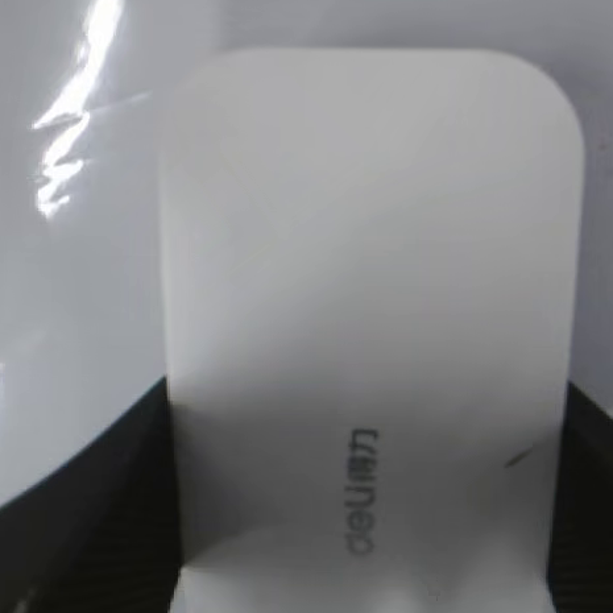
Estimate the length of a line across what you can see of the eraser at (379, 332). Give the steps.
Real size ≈ 6.0 cm
Endpoints: (166, 332), (571, 332)
Apparent size = 571 - 166 = 405 px
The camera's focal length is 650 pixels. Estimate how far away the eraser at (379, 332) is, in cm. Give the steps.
Distance = focal length × real size / apparent size = 650 × 6.0 / 405 = 9.6 cm
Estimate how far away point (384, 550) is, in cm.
10.2
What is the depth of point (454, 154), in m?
0.090
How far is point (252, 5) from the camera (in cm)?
12.1
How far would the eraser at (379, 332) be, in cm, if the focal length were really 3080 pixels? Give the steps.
Distance = focal length × real size / apparent size = 3080 × 6.0 / 405 = 45.6 cm
